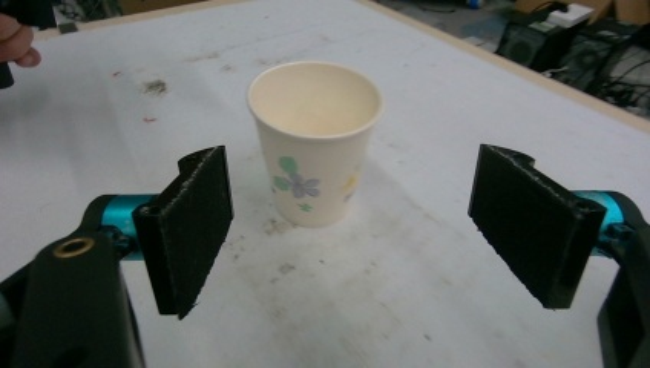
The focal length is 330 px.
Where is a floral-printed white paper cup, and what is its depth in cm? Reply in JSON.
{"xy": [315, 101], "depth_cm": 20.5}
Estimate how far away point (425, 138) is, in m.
0.284
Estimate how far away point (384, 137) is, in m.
0.282
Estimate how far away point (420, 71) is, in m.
0.369
